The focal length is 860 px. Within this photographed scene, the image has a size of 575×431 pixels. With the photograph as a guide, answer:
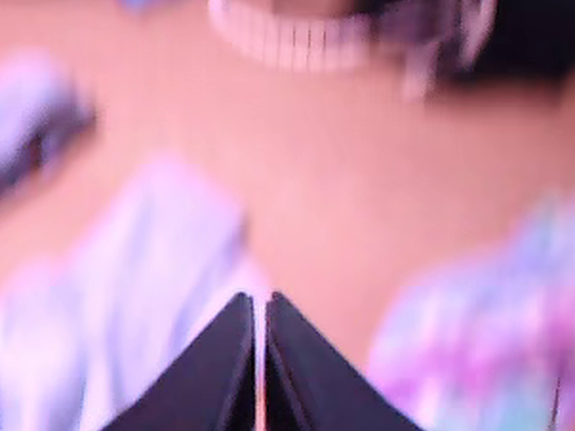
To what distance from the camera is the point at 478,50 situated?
0.608 metres

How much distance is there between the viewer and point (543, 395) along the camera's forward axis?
382 mm

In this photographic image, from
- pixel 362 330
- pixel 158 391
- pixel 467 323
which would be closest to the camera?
pixel 158 391

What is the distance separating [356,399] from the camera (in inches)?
3.88

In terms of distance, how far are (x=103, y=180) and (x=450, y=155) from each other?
0.214m

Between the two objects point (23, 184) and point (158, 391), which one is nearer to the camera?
point (158, 391)

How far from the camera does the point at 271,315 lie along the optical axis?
0.402 feet

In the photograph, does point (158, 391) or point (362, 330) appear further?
point (362, 330)

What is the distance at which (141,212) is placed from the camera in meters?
0.500

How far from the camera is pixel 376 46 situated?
0.621 metres

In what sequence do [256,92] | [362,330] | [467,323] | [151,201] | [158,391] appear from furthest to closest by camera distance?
[256,92] > [151,201] > [362,330] > [467,323] > [158,391]

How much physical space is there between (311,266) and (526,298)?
4.64 inches

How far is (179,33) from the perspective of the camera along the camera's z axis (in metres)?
0.662

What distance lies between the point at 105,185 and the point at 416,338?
0.750 ft

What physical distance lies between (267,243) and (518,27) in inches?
10.95

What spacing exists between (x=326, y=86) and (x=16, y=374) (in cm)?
30.0

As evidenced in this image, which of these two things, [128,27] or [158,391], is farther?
[128,27]

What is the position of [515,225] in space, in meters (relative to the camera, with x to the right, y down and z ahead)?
(0.125, 0.005, 0.484)

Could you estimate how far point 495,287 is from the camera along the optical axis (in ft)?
1.305

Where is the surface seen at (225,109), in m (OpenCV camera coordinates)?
(-0.042, -0.072, 0.579)

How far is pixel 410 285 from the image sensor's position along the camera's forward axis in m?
0.453

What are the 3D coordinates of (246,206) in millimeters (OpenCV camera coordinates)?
(-24, -5, 503)

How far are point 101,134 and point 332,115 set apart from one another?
0.504ft
